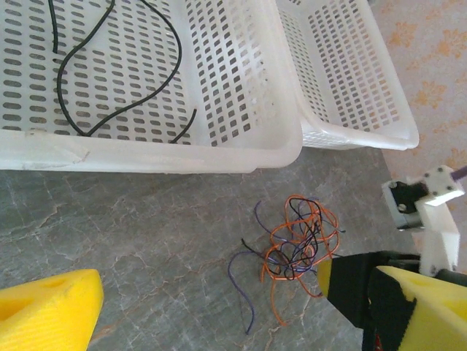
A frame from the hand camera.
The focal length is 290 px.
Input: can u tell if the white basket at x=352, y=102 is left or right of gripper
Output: right
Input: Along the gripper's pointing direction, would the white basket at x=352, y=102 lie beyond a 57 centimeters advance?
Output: no
